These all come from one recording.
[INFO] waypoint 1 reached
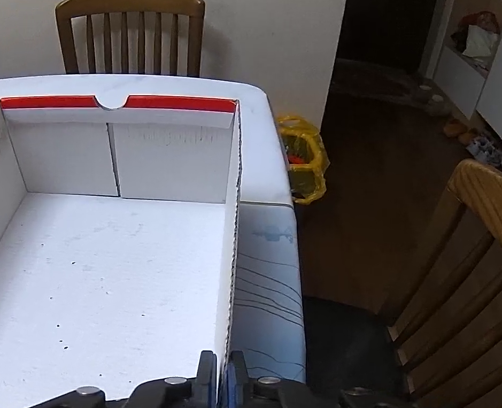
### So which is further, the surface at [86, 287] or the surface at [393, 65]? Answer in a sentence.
The surface at [393, 65], it's more distant.

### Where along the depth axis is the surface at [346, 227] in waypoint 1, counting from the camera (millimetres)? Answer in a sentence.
It's 1483 mm away.

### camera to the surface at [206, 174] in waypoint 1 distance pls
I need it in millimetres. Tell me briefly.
Roughly 346 mm from the viewpoint.

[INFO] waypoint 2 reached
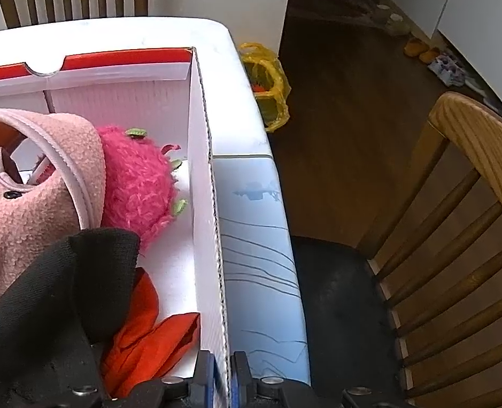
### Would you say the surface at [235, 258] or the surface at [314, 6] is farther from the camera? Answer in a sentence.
The surface at [314, 6] is deeper.

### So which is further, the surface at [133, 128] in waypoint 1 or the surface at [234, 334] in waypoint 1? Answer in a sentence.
The farther one is the surface at [133, 128] in waypoint 1.

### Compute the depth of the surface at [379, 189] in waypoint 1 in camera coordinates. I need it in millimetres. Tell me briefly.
1709 mm.

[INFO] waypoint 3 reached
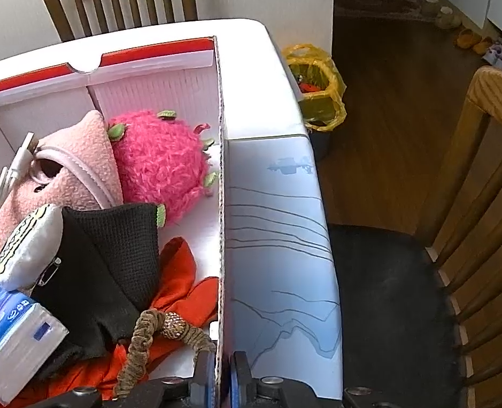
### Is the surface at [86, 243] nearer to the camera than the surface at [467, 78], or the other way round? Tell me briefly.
The surface at [86, 243], it seems.

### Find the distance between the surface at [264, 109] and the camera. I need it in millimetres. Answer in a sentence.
I'd estimate 387 mm.

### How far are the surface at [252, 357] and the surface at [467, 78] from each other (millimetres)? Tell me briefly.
About 2046 mm, straight-line.

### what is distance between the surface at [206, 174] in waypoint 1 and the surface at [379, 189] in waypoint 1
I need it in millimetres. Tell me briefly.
approx 1491 mm

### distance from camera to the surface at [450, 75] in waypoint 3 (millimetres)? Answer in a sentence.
I'd estimate 1777 mm.

